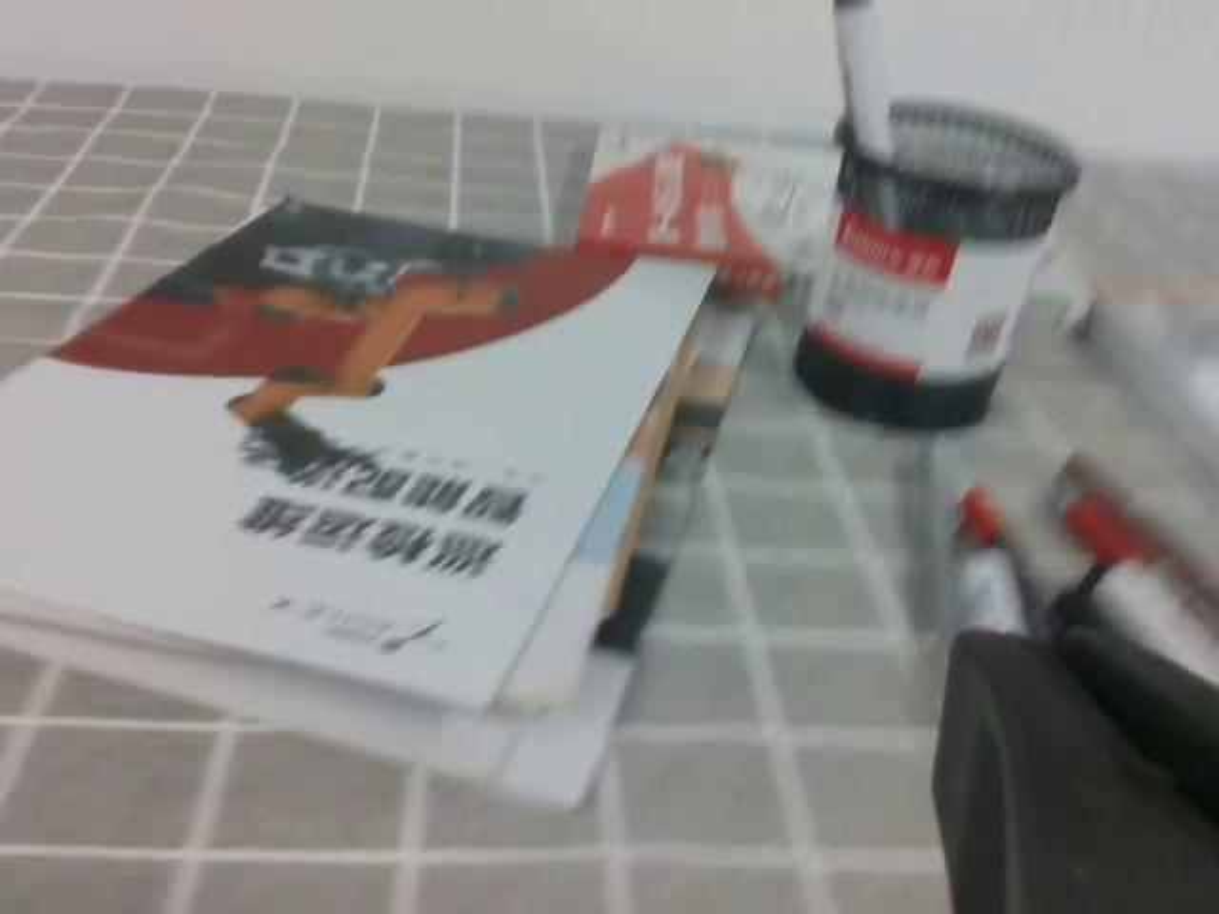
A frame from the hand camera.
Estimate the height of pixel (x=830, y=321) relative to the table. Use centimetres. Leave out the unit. 3.3
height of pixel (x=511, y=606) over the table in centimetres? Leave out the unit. 2.1
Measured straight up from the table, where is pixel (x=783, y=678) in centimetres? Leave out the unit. 0.0
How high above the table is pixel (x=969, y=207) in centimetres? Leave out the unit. 9.2
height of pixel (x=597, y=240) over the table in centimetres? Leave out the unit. 1.6
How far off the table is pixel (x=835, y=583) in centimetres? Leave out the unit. 0.0
